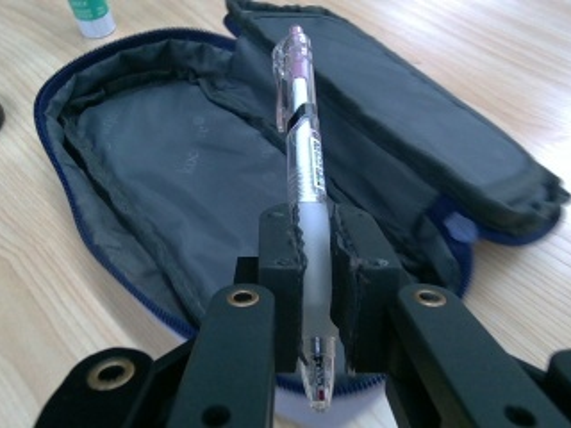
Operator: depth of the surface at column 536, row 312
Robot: 18.0 cm
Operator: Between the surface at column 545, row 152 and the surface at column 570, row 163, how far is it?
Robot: 1.4 cm
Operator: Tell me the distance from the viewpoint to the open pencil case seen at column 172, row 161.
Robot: 21.0 cm
